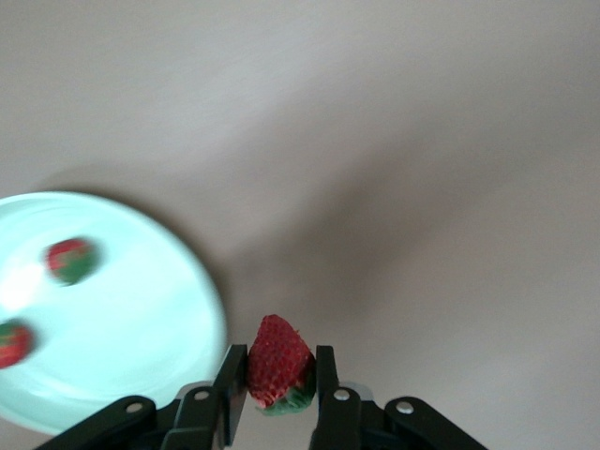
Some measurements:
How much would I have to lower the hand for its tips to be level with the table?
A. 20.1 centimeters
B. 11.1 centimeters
B
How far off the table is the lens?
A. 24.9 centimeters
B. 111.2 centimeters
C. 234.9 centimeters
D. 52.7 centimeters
A
